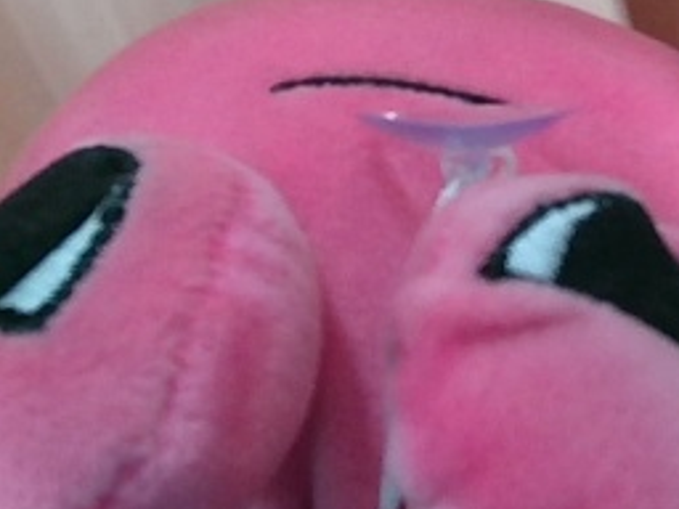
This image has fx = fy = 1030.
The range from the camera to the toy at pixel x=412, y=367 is 101 mm.
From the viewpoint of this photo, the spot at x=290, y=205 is 132 mm away.
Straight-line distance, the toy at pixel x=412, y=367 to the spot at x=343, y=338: 24 mm.
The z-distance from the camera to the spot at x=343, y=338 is 125 mm.
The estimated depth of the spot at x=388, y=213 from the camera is 130 mm.
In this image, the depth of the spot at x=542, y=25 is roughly 148 mm.
